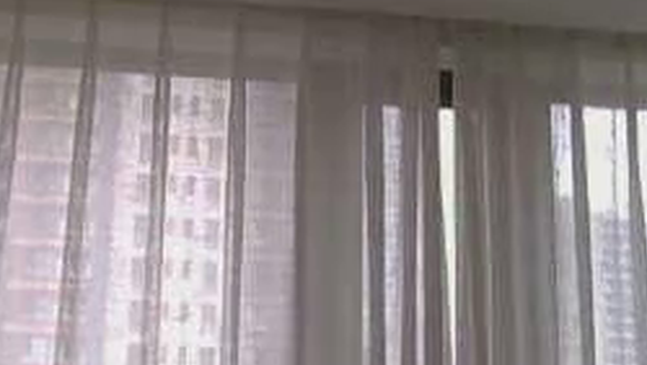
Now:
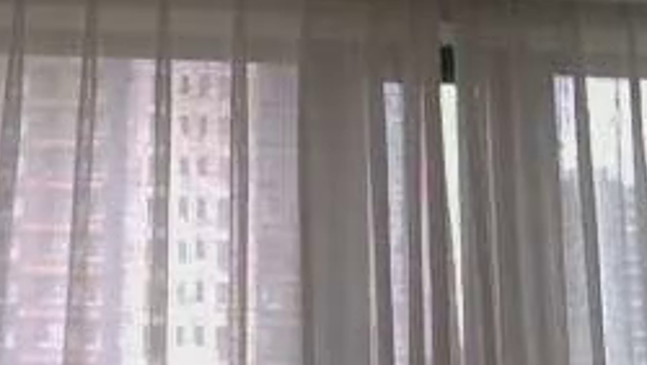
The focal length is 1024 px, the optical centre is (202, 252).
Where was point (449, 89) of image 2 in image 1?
[447, 114]
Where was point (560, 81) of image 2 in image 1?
[557, 109]
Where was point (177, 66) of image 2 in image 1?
[175, 83]
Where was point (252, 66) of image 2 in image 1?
[250, 84]
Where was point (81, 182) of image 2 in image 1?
[72, 198]
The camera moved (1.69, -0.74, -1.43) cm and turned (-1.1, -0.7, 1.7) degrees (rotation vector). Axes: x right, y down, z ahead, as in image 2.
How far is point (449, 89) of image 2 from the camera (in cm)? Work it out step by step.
In image 1: (447, 114)
Lens distortion: small
Corrected for the turn = (447, 114) rotated by (1.1, 0.7, -1.7) degrees = (456, 86)
Disparity in x = 456 − 449 = 7 px, too small to triangulate
Depth by eye ≈ 267.1 cm
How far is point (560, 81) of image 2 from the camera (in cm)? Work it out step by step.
In image 1: (557, 109)
Lens distortion: small
Corrected for the turn = (557, 109) rotated by (1.1, 0.7, -1.7) degrees = (567, 77)
Disparity in x = 567 − 560 = 7 px, too small to triangulate
Depth by eye ≈ 269.3 cm
